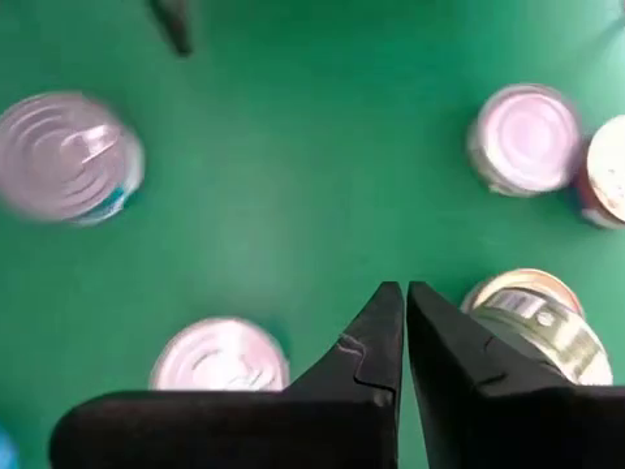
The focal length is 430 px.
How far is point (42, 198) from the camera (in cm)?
27.3
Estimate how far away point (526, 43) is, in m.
0.369
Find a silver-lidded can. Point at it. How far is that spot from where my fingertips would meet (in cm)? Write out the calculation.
Where the fingertips would meet: pixel (412, 303), depth ≈ 10.9 cm
Silver-lidded can: pixel (63, 160), depth ≈ 28.0 cm
Ahead = object depth - fingertip depth = 28.0 - 10.9 = 17.1 cm
Right of the fingertips ≈ -21.6 cm
Down from the fingertips ≈ -6.5 cm
Distance = √(ahead² + right² + down²) = √(17.1² + (-21.6)² + (-6.5)²) = 28.3 cm
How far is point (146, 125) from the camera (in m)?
0.319
